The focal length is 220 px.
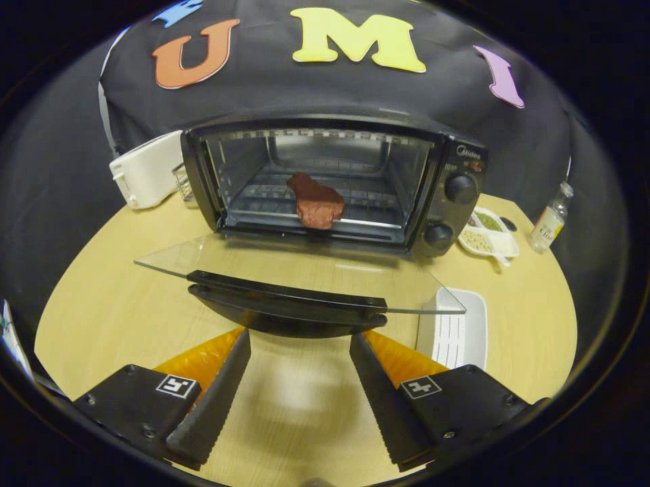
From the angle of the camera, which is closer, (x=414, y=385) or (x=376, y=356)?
(x=414, y=385)

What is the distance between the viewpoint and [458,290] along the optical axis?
0.205 meters

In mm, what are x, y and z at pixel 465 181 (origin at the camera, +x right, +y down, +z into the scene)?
(148, -73, 183)

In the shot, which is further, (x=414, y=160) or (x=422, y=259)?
(x=422, y=259)

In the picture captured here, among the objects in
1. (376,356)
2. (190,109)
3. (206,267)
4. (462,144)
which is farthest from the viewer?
(190,109)

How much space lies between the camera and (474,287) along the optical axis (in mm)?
259

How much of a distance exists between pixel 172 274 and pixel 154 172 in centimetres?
31.5

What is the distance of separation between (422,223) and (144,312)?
39.4 centimetres

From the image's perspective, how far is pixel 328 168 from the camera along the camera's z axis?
0.435 meters

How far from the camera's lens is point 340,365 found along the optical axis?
186 millimetres

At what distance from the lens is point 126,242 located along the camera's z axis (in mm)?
313

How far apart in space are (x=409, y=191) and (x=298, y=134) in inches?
6.25

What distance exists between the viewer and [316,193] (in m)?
0.295

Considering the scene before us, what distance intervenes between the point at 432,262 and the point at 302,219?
0.669 ft

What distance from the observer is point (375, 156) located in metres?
0.405

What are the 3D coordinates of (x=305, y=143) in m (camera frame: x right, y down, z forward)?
(-0.036, -0.238, 0.404)

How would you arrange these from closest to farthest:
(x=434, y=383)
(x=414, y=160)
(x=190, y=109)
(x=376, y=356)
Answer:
1. (x=434, y=383)
2. (x=376, y=356)
3. (x=414, y=160)
4. (x=190, y=109)

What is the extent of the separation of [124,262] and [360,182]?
19.18 inches

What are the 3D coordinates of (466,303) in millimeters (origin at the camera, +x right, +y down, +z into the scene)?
(169, 79, 207)

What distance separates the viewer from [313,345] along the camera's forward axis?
20.5 centimetres

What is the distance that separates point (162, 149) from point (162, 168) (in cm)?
5.5

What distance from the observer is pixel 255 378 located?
170 millimetres

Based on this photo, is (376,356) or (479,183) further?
(479,183)
